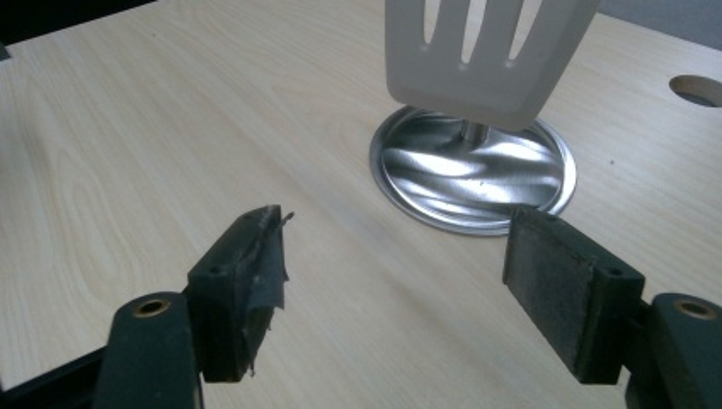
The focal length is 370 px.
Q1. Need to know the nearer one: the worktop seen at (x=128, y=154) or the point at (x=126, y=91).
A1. The worktop seen at (x=128, y=154).

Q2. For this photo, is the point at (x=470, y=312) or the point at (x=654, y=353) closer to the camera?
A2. The point at (x=654, y=353).

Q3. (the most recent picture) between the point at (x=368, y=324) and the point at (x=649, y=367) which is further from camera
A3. The point at (x=368, y=324).

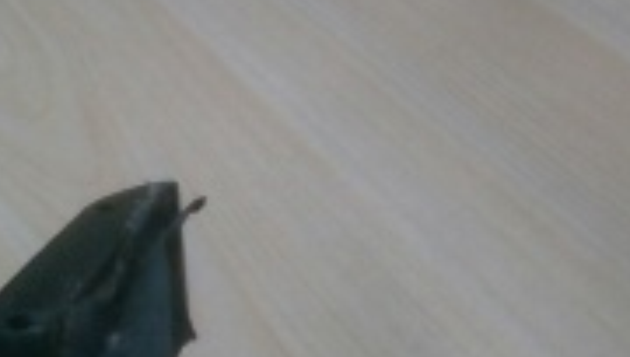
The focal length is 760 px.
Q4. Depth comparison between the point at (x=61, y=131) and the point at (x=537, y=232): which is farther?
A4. The point at (x=61, y=131).

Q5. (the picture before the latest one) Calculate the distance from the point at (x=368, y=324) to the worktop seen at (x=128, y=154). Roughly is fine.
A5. 9 inches.

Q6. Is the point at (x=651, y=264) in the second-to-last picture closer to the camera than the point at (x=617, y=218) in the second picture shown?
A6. No.

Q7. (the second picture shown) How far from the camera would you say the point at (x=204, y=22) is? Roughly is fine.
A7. 9 inches.

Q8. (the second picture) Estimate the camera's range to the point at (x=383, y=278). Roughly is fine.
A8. 7 inches.

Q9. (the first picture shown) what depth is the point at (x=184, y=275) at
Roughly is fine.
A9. 9 inches.

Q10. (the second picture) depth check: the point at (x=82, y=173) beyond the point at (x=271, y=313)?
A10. Yes.

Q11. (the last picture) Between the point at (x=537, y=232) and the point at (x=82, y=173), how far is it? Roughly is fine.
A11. 4 inches.

